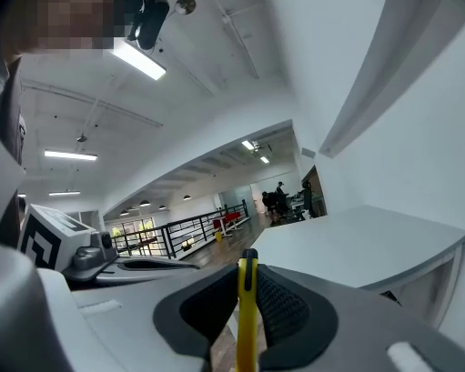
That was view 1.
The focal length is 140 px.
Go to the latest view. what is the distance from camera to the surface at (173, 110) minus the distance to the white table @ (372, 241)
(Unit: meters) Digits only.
2.41
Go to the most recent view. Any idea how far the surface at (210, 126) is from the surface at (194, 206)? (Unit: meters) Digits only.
3.19
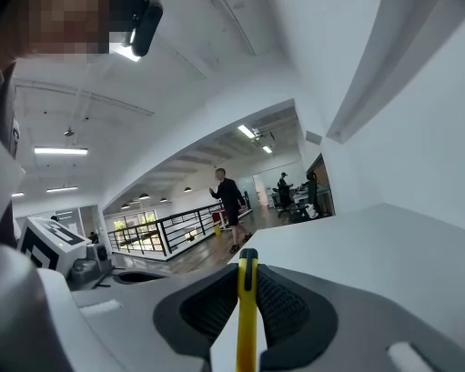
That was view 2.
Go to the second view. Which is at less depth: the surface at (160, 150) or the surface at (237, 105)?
surface at (237, 105)
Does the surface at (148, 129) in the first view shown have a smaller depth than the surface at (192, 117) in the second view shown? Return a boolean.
false
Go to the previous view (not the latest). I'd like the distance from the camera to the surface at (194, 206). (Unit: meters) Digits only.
4.88
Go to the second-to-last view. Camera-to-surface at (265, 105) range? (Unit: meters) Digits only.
2.04
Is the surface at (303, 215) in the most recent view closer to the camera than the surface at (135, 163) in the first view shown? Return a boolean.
true
